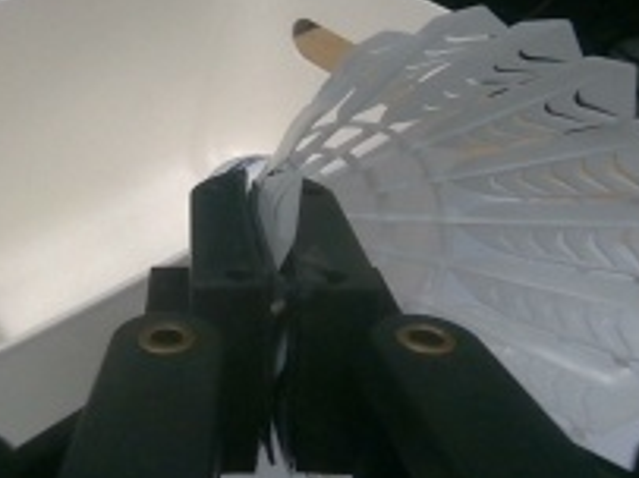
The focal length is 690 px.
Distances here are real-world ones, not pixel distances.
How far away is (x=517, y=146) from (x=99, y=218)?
0.986ft

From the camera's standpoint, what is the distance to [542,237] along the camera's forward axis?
152mm

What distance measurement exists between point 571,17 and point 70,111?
137.1 cm

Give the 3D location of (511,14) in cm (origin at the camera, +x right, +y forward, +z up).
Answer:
(39.3, 150.2, 47.3)

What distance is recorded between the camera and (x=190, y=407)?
0.060 m

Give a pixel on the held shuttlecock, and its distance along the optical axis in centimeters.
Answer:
[495,196], 15.3 centimeters

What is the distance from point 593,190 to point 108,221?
30.7 centimetres

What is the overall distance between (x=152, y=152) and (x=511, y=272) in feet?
0.970

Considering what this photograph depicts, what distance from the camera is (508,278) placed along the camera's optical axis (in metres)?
0.157

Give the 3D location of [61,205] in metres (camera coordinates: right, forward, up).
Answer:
(-0.149, 0.378, 0.019)

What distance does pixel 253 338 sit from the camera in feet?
0.260

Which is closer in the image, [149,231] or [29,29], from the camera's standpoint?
[29,29]

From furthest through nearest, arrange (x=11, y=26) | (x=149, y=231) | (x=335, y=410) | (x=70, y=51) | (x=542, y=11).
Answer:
1. (x=542, y=11)
2. (x=149, y=231)
3. (x=70, y=51)
4. (x=11, y=26)
5. (x=335, y=410)

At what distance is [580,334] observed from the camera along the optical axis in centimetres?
15.2

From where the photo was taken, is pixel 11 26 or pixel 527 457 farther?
pixel 11 26

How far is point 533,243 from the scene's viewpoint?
15.3 cm

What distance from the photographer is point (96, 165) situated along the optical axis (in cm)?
38.2

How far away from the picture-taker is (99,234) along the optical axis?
15.33 inches
